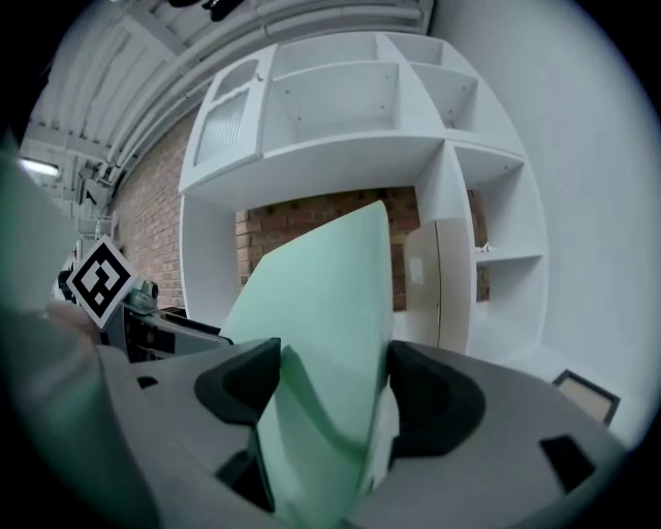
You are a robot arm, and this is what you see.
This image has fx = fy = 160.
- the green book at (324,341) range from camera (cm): 8.5
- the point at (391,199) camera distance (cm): 54.2
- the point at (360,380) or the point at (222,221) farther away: point at (222,221)
